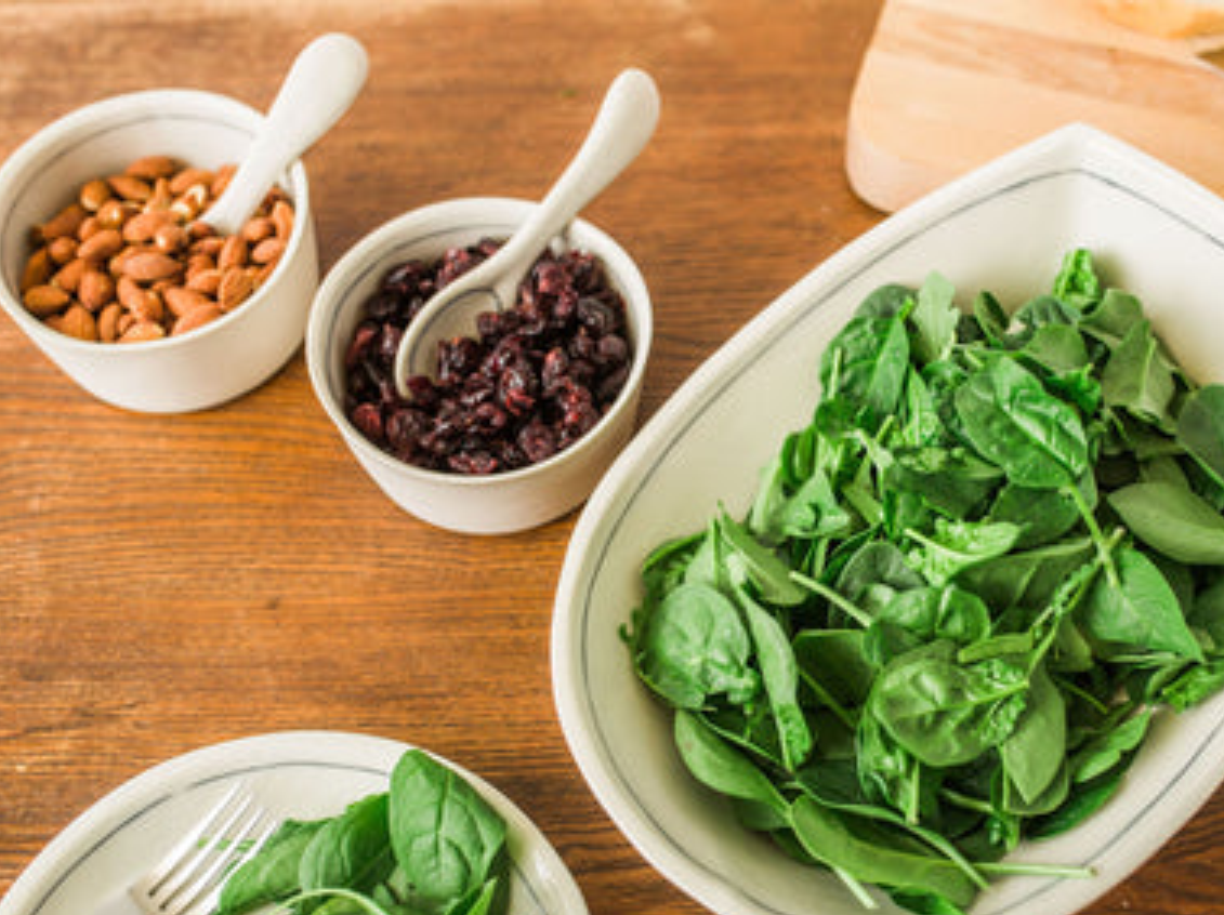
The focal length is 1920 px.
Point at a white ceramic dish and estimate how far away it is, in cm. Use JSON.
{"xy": [774, 394], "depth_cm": 54.9}
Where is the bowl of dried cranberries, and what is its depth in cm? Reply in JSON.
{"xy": [491, 378], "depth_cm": 56.5}
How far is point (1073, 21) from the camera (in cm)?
65.6
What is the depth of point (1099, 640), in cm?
51.1
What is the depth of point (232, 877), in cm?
50.0
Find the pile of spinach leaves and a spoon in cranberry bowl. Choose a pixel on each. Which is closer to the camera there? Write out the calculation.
Pile of spinach leaves: pixel (969, 582), depth ≈ 49.8 cm
Spoon in cranberry bowl: pixel (537, 228), depth ≈ 57.6 cm
Compare the depths: 49.8 < 57.6
Answer: pile of spinach leaves
